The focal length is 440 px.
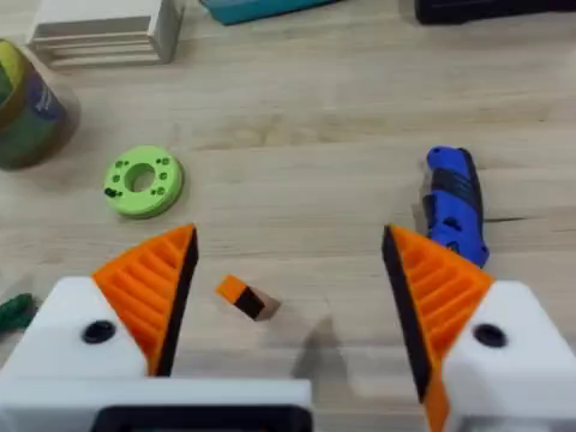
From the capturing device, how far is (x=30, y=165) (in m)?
0.553

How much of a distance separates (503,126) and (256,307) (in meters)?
0.332

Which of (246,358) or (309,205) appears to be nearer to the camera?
(246,358)

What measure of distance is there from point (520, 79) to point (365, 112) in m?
0.178

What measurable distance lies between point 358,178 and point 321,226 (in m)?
0.069

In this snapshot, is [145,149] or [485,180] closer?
[485,180]

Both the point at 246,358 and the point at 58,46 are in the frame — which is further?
the point at 58,46

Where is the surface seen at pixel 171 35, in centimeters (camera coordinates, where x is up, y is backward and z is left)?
(24.5, -58.9, 15.9)

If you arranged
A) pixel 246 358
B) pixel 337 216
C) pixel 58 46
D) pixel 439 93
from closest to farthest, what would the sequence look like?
pixel 246 358 → pixel 337 216 → pixel 439 93 → pixel 58 46

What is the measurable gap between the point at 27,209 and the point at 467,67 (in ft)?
1.821

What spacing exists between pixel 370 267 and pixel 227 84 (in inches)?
11.68

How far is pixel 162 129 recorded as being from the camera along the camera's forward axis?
0.547 meters

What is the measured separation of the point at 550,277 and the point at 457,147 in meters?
0.161

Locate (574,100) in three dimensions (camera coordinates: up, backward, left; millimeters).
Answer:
(127, -482, -314)

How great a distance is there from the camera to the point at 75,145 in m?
0.557

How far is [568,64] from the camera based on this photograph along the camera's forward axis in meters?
0.500

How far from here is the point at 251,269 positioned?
1.507 ft

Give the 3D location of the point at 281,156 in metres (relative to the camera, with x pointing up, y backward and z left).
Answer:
(0.069, -0.507, 0.008)

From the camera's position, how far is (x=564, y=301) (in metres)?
0.406

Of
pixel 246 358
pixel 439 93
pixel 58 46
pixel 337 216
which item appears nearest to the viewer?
pixel 246 358

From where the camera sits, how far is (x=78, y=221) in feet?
1.680

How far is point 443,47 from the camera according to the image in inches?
21.02

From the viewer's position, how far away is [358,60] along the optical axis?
0.545m
